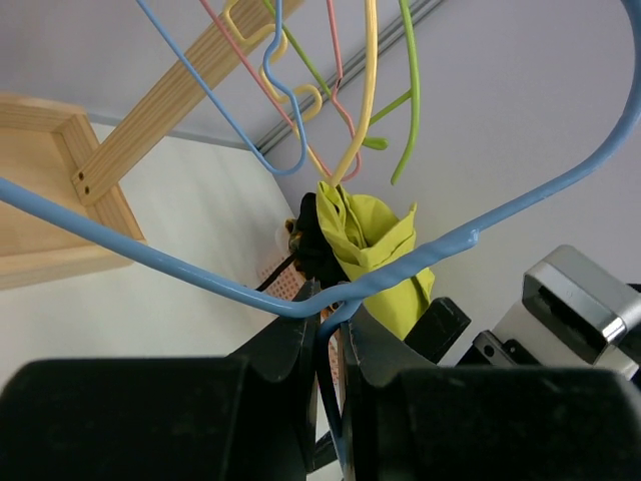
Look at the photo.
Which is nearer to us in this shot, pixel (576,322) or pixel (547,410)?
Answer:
Pixel (547,410)
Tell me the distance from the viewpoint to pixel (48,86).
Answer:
571 millimeters
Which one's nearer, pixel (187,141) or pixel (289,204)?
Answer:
Pixel (187,141)
